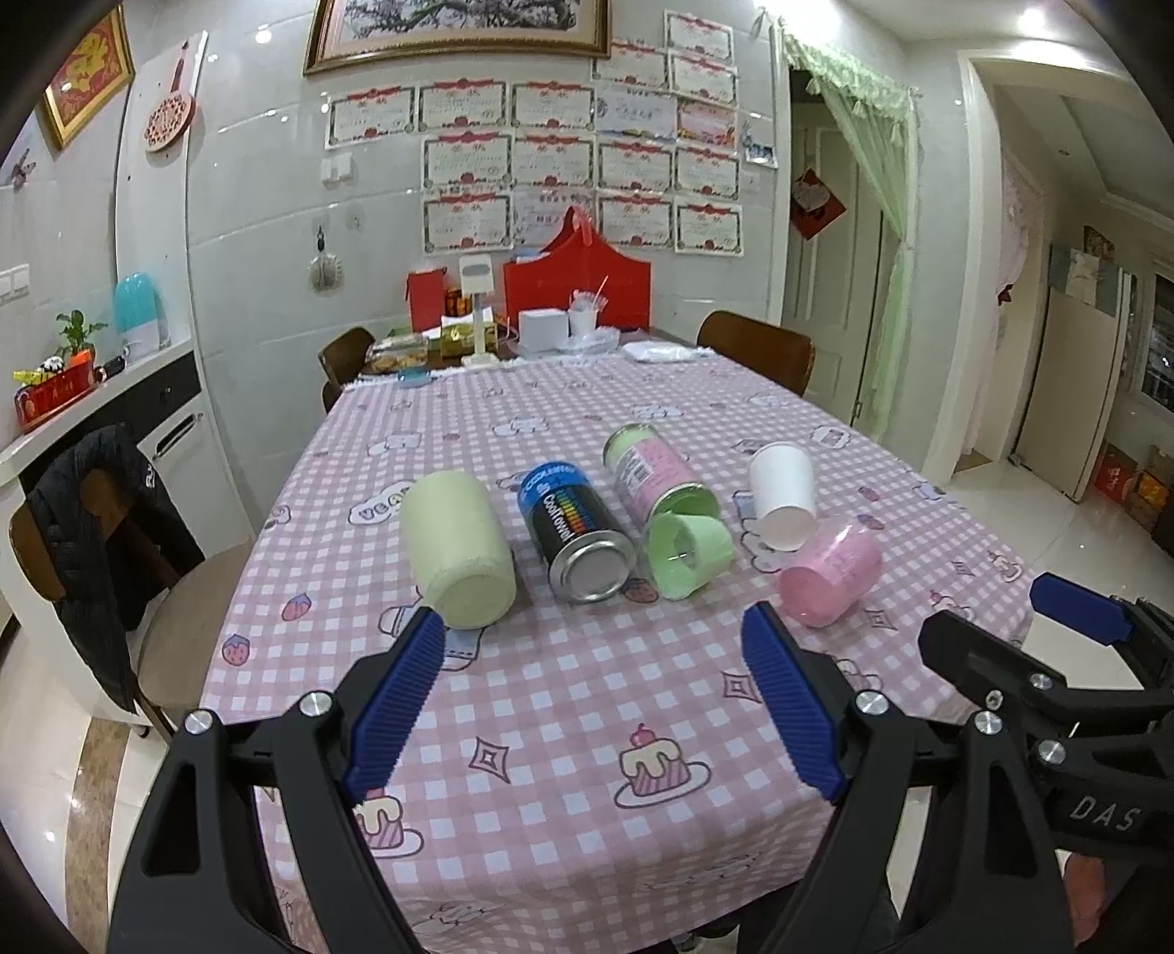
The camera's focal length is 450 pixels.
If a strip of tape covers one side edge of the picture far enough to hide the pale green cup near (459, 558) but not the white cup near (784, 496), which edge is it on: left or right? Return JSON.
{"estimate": "left"}
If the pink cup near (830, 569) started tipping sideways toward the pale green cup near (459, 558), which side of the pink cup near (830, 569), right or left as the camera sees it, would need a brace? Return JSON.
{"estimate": "left"}
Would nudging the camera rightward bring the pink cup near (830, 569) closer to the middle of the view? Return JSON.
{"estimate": "yes"}
